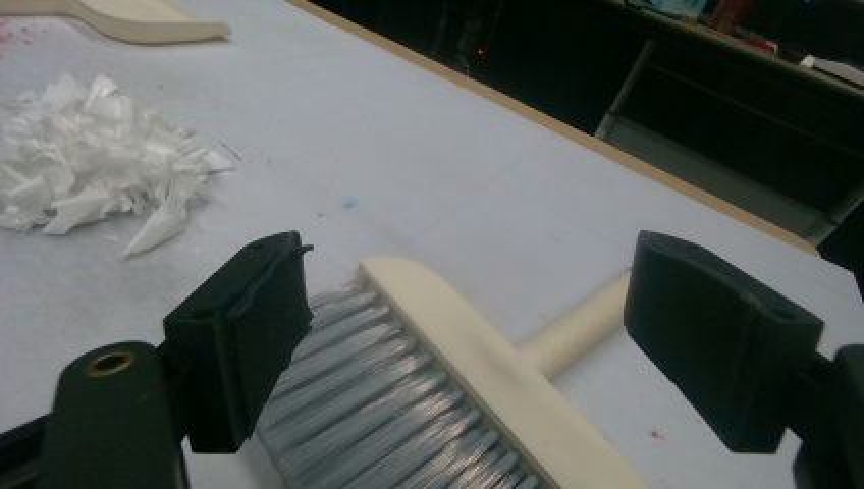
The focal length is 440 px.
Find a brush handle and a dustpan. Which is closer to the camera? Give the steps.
Brush handle: at (553, 349), depth ≈ 22.2 cm
Dustpan: at (135, 21), depth ≈ 35.2 cm
Depths: 22.2 < 35.2
Closer: brush handle
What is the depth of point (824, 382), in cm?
6.4
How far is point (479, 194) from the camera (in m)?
0.322
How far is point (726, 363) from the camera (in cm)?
7.3
